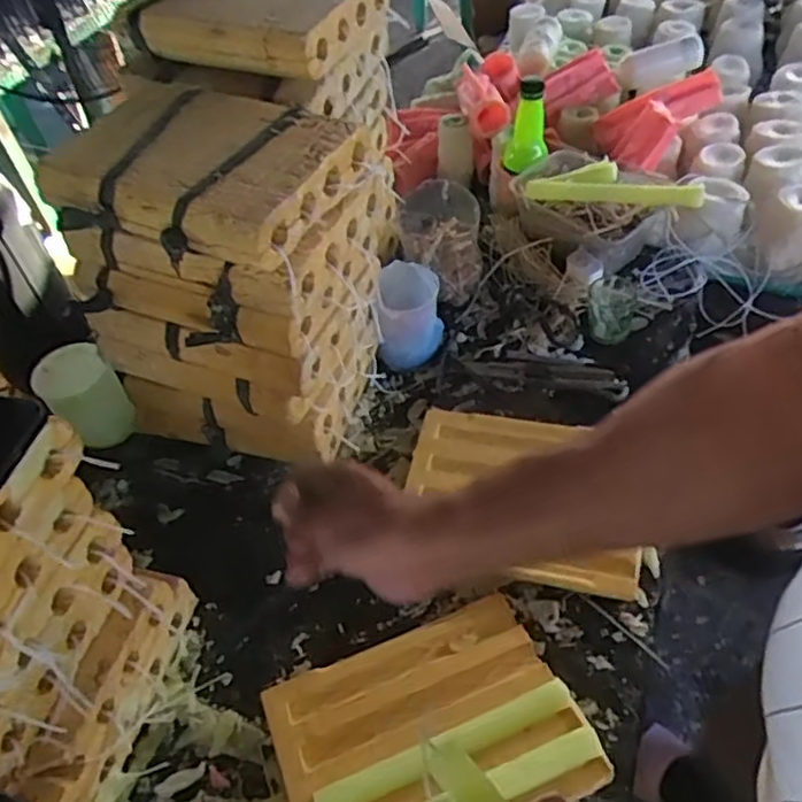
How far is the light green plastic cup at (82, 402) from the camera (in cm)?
75.0
